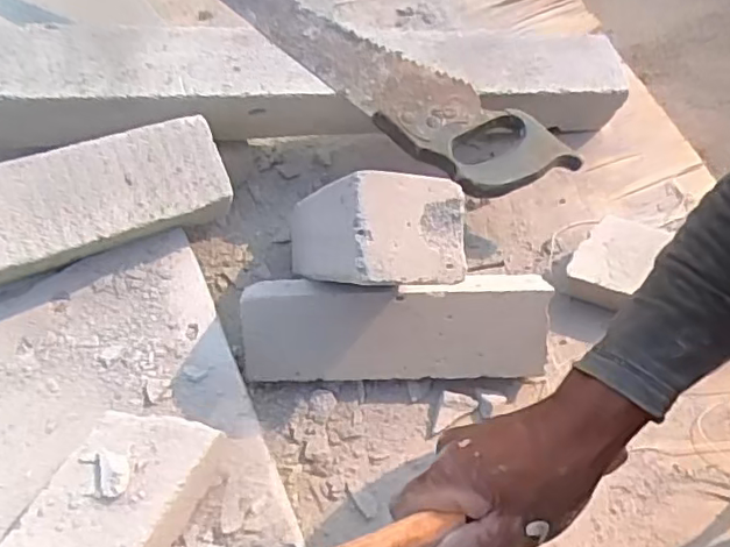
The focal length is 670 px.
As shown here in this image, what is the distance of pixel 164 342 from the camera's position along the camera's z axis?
503 millimetres

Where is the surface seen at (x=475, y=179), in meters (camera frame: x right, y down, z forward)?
(0.092, -0.078, 0.544)

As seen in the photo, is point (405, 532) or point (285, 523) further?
point (285, 523)

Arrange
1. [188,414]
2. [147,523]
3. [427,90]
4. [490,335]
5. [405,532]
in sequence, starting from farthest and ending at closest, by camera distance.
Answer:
[427,90]
[490,335]
[188,414]
[147,523]
[405,532]

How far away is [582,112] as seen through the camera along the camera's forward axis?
25.53 inches

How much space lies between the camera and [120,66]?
0.55 metres

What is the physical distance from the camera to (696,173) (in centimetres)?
66.7

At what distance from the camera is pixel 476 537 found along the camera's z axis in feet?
1.13

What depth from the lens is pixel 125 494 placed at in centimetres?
40.9

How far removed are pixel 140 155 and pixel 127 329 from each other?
5.10 inches

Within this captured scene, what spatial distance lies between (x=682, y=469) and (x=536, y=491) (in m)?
0.25

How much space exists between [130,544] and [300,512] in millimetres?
148

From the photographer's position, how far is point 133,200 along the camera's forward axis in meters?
0.51

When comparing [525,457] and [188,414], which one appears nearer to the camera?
[525,457]

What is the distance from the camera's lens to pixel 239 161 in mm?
668

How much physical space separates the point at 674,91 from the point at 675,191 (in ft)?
0.59

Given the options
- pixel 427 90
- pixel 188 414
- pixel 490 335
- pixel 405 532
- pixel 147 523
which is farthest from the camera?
pixel 427 90

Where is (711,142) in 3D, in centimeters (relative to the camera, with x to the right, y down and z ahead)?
(38.8, -14.6, 71.5)

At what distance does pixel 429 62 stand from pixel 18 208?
35.3 cm

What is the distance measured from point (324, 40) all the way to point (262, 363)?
0.29 m

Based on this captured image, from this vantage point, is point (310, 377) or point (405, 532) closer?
point (405, 532)

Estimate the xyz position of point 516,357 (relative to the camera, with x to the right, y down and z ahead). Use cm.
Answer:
(12.2, 6.7, 53.2)

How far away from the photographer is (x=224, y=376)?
1.598 ft
